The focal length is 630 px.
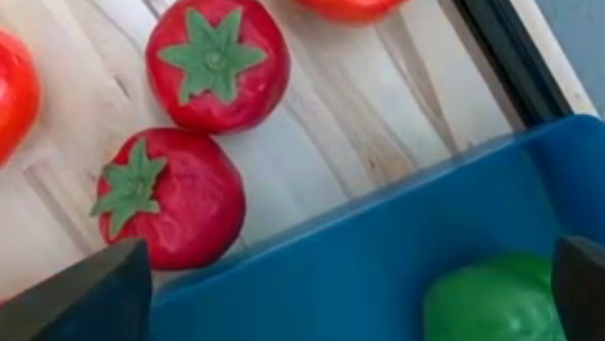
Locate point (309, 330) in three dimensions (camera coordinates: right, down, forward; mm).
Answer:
(4, 86, 343)

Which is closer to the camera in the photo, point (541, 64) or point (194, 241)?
point (194, 241)

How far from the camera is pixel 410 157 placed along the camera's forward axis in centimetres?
35.7

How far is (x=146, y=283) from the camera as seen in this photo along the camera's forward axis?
10.4 cm

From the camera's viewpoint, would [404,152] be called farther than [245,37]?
Yes

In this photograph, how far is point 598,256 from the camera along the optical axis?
0.10 meters

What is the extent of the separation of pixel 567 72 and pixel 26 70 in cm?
29.4

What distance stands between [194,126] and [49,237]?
0.10 metres

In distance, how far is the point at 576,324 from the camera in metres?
0.10

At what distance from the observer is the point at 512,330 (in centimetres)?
28.8

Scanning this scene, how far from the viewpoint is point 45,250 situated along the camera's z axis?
1.041ft

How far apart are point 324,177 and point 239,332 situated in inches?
3.71

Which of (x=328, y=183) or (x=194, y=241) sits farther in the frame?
(x=328, y=183)

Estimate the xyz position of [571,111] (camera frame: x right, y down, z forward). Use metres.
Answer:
(0.151, -0.033, 0.356)

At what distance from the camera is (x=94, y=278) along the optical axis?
88mm

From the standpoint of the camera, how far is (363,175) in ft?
1.15
